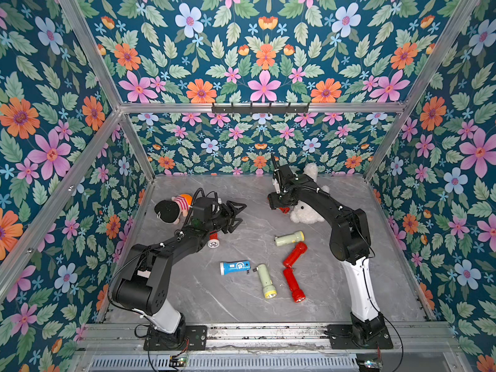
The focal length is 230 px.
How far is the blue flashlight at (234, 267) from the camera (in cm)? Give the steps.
True size ~ 12.0 cm
Endpoints: (219, 267), (250, 267)
Size in the image = 250 - 219 = 31 px
Distance from the camera = focal length * true size / size in the image = 230 * 12.0 / 31 = 89.0 cm
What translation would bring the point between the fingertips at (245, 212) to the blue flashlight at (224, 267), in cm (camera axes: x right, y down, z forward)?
-7.6, 20.9, -2.7
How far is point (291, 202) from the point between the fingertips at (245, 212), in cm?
19.5
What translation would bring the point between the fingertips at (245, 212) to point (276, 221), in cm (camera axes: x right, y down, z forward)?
14.3, 5.4, 15.0
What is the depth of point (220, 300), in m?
0.833
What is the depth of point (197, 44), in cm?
77.7
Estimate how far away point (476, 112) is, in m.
0.677
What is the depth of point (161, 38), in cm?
76.0
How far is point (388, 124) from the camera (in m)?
1.021
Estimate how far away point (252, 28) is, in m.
0.743
